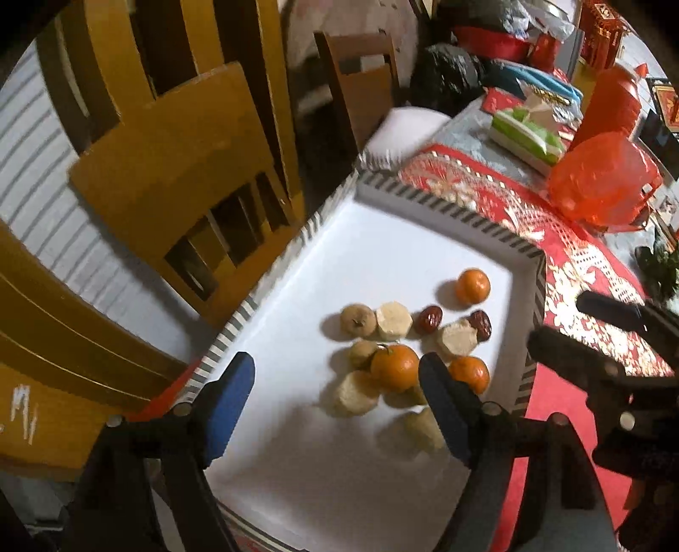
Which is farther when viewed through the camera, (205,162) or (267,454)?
(205,162)

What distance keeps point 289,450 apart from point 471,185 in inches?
14.75

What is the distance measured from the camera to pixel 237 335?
0.189 meters

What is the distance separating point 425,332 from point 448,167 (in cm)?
26.8

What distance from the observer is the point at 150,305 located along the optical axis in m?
0.534

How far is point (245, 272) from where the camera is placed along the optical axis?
2.249 ft

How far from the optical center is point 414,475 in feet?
0.489

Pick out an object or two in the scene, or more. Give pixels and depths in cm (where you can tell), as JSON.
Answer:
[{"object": "red plastic bag", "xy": [603, 183]}, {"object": "white tray", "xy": [425, 251], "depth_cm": 25.0}]

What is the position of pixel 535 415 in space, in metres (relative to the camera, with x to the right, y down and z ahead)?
(0.179, 0.117, 0.161)

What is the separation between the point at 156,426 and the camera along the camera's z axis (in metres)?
0.061

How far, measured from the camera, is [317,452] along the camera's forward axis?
16.3 centimetres

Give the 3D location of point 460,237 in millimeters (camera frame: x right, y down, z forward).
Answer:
(132, -52, 253)

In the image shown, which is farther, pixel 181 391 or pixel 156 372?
pixel 156 372

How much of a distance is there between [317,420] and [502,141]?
548mm

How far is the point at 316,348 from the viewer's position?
204 mm

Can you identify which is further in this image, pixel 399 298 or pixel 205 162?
pixel 205 162

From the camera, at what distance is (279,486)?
0.487ft

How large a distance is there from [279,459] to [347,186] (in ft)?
0.843
